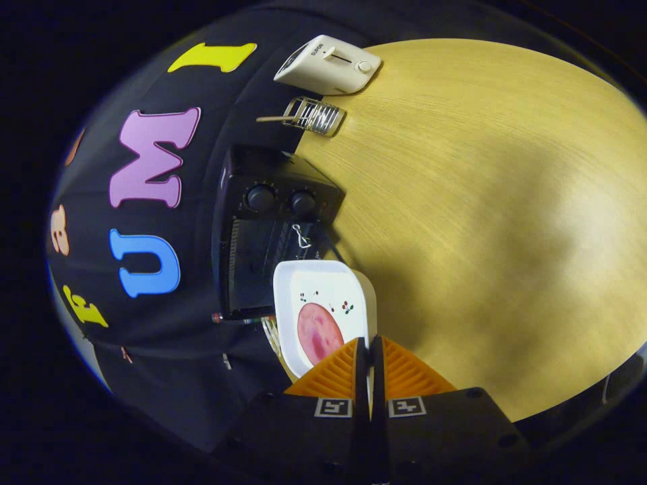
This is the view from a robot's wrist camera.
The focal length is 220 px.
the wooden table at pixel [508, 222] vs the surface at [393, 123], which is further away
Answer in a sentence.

Looking at the wooden table at pixel [508, 222] and the surface at [393, 123], the one further back is the surface at [393, 123].

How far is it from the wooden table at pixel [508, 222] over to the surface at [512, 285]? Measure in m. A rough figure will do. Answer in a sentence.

The straight-line distance between the wooden table at pixel [508, 222] and the surface at [512, 285] is 0.07 metres.

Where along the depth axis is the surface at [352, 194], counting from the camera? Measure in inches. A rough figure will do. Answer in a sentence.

Measured from the camera, the surface at [352, 194] is 14 inches away.

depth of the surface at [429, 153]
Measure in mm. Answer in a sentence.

The surface at [429, 153] lies at roughly 234 millimetres from the camera.

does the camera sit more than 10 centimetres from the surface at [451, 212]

yep

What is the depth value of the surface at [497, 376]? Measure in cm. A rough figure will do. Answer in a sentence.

The surface at [497, 376] sits 13 centimetres from the camera.

